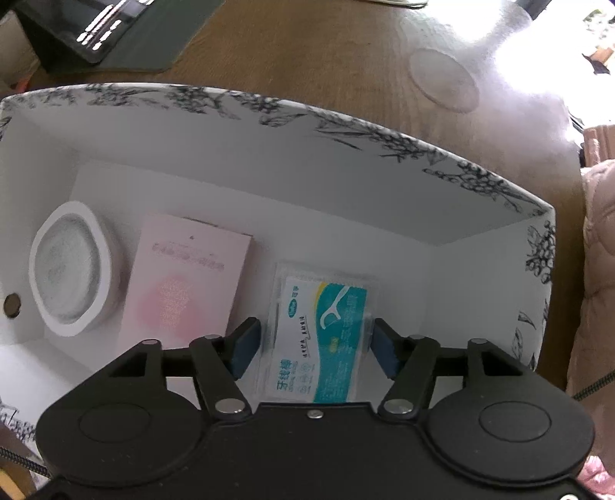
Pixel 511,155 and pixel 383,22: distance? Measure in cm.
Roughly 15.0 cm in a straight line.
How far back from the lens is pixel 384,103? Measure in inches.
That's 6.5 in.
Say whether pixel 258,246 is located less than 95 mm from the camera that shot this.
no
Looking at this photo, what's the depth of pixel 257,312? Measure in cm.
That's 14.5 cm.
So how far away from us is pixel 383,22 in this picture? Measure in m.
I'd estimate 0.178 m.
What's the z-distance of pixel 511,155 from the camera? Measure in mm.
Close to 168 mm.
